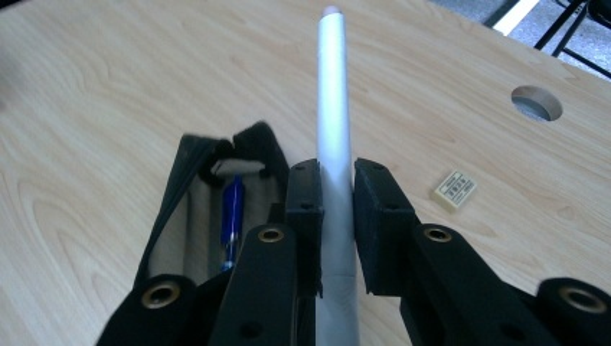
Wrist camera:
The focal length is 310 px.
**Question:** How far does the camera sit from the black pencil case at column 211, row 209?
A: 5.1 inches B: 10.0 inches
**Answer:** B

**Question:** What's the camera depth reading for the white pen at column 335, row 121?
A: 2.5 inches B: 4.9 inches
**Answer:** B

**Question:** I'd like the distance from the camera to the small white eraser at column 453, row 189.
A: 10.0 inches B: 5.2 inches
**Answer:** A

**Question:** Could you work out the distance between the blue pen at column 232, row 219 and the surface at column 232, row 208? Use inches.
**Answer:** 0.4 inches

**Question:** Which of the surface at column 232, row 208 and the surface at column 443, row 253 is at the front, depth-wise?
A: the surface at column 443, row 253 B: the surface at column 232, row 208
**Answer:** A

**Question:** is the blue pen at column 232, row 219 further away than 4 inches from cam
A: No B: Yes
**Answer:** B

